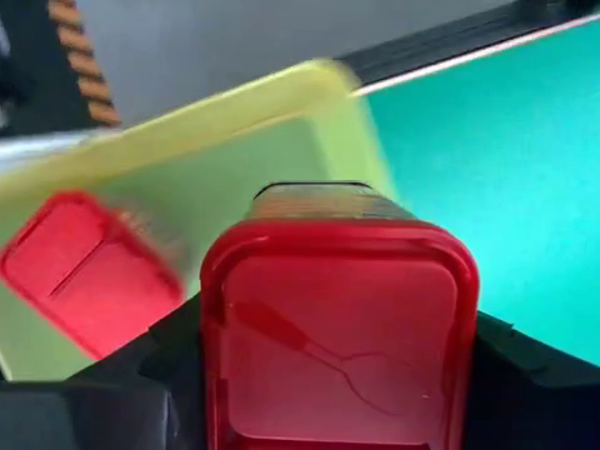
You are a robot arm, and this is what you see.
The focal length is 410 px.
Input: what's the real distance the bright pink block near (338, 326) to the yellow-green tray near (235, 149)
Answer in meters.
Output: 0.191 meters.
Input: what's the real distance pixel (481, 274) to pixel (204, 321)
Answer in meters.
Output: 0.249 meters.
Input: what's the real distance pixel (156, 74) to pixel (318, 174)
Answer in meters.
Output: 0.113 meters.
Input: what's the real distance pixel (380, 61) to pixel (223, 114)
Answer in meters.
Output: 0.114 meters.
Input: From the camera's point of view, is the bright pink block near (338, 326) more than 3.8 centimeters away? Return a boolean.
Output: True
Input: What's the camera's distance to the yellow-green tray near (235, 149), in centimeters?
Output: 24.2 centimeters.
